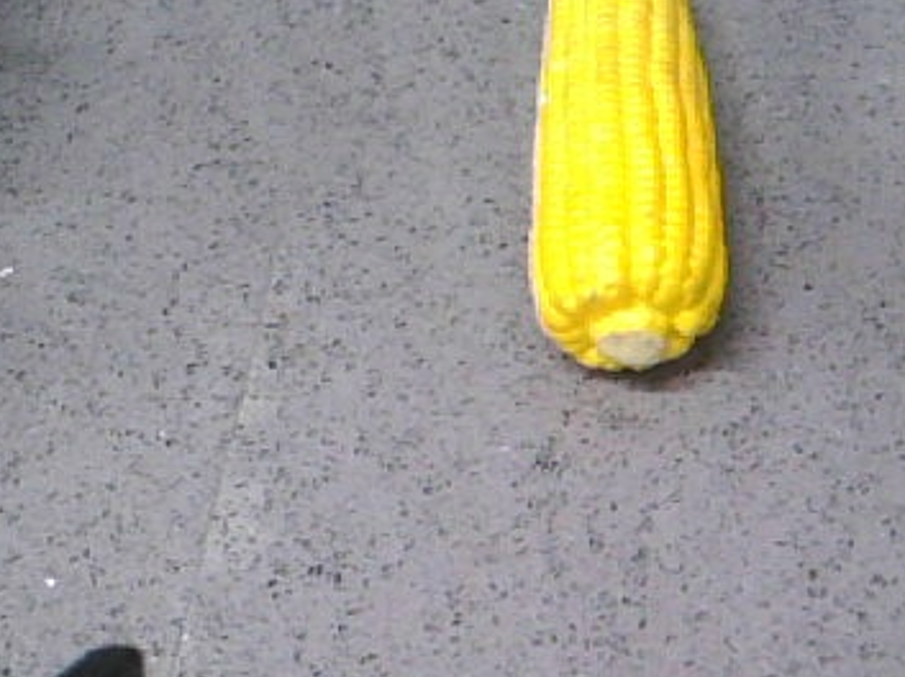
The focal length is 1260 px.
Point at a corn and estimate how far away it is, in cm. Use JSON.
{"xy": [626, 244], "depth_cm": 31.2}
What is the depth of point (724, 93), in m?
0.40
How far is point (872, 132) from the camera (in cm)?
39.1
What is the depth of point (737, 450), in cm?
32.6
